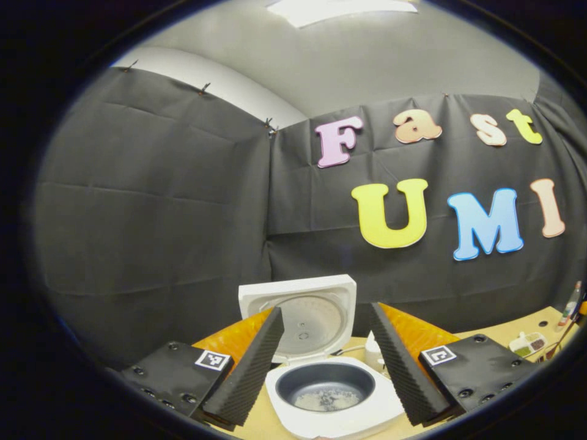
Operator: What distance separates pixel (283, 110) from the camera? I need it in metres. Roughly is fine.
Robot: About 2.65 m
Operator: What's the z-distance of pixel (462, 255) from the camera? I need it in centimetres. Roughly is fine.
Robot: About 55 cm
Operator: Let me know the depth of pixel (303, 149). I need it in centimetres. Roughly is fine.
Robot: About 119 cm
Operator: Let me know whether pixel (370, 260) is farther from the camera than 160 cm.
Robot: No
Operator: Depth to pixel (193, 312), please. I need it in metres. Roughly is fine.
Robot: About 0.70 m
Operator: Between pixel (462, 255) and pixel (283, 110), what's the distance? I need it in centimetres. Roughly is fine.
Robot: About 311 cm
